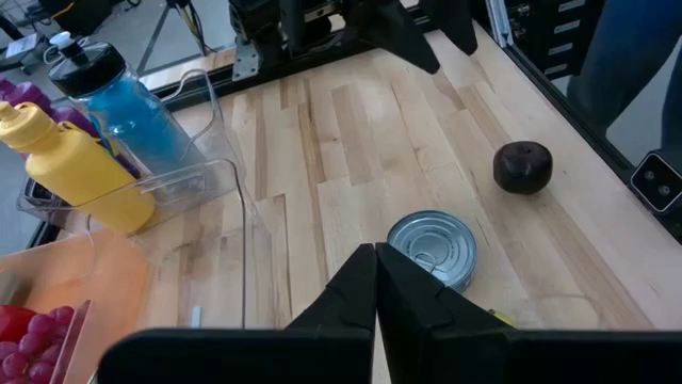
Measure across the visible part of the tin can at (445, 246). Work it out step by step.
Actual size ≈ 8.2 cm
Opposite edges: (404, 217), (474, 268)
Size in pixels = √((474 - 404)² + (268 - 217)²) = 87 px
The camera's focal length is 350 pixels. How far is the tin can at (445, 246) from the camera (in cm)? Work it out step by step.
Depth = focal length · actual size / size in pixels = 350 · 8.2 / 87 = 33.0 cm
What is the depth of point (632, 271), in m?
0.298
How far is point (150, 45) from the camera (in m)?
3.208
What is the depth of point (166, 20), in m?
3.538
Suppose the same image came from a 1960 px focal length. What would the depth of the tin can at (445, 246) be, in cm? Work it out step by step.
Depth = focal length · actual size / size in pixels = 1960 · 8.2 / 87 = 184.7 cm
